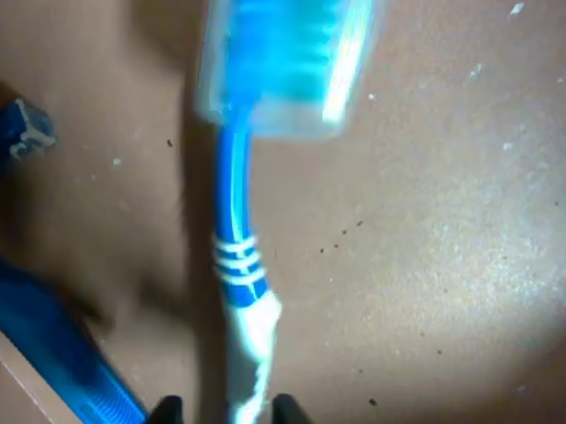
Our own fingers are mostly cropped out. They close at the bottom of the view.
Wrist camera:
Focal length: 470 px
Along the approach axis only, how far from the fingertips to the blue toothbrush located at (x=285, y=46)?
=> Roughly 7mm.
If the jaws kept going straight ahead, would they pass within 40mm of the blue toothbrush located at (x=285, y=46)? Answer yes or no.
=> no
